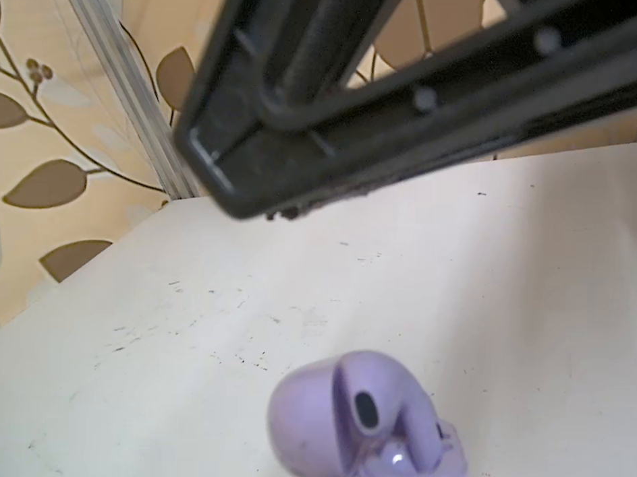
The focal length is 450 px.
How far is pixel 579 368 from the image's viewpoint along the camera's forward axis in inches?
9.80

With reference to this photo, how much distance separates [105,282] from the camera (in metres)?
0.611

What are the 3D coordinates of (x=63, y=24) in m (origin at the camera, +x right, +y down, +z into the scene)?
(-0.340, -0.275, 0.731)

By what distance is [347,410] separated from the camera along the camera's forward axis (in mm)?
81

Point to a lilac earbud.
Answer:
[388, 410]

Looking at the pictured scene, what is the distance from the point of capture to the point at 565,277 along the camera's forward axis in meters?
0.319

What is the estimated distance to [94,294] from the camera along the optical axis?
1.936 ft

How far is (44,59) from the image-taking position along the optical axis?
0.707m

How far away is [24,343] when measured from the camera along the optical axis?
0.542 metres

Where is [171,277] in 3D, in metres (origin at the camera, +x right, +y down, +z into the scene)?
(-0.159, 0.043, 0.559)

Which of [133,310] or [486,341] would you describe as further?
[133,310]

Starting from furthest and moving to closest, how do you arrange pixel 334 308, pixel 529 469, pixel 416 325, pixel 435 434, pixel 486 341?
1. pixel 334 308
2. pixel 416 325
3. pixel 486 341
4. pixel 529 469
5. pixel 435 434

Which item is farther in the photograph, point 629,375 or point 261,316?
point 261,316

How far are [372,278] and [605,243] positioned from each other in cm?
20.3

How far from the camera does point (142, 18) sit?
2.463 feet

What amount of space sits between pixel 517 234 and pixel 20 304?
60.4 centimetres

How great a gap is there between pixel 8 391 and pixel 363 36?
506 mm

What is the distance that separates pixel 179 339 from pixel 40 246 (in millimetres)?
333
